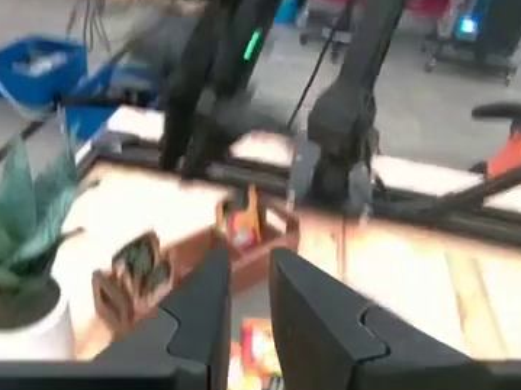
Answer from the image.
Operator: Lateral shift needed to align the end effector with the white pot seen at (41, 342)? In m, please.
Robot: left 0.16
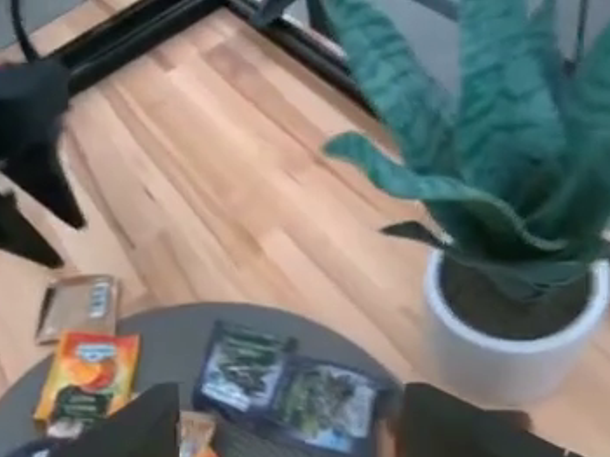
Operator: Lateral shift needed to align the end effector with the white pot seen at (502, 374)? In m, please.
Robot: right 0.13
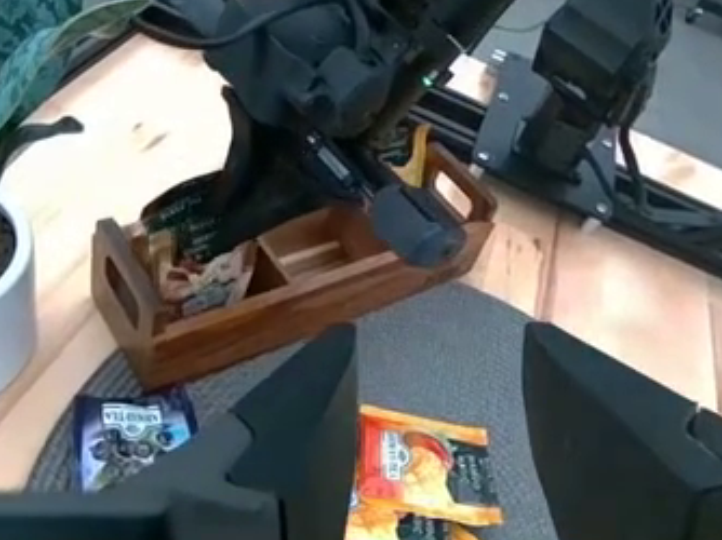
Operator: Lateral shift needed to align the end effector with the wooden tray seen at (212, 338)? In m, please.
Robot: left 0.10
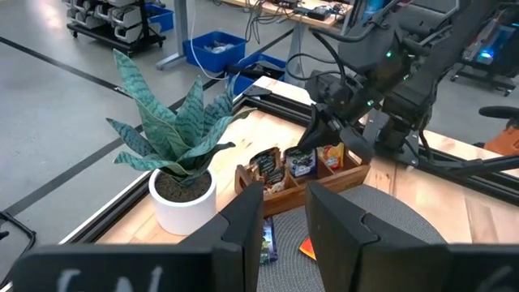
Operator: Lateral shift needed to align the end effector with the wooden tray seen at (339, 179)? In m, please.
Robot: right 0.13
